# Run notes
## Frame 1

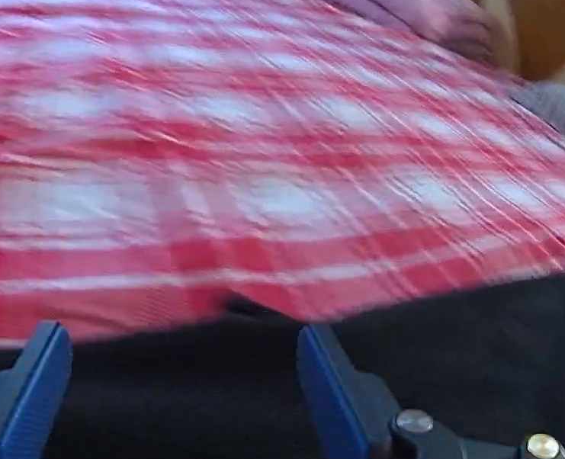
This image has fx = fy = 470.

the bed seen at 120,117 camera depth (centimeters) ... 39.1
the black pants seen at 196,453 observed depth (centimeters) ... 17.9
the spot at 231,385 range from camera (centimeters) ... 20.9
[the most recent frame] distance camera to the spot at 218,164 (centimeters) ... 37.7
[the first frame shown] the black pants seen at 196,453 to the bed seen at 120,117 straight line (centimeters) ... 30.9
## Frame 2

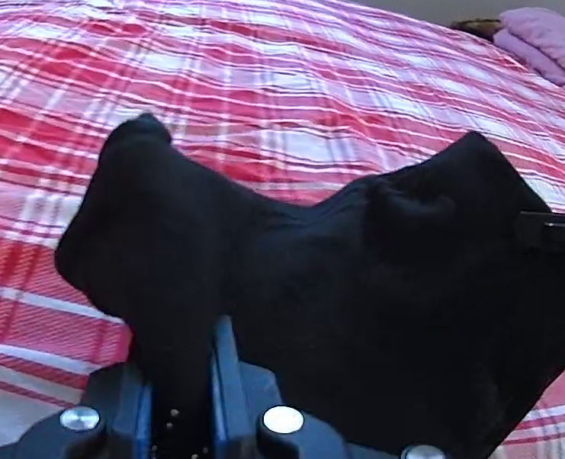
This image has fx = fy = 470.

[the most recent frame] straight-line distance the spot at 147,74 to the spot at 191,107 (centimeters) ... 9.2
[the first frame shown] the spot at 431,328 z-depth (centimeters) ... 28.4
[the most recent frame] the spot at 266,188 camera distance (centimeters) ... 37.1
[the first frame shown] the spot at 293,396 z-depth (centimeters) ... 21.8
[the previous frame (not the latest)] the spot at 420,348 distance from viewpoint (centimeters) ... 26.9
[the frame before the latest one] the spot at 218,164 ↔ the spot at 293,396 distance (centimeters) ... 21.7
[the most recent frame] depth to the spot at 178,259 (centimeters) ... 11.6
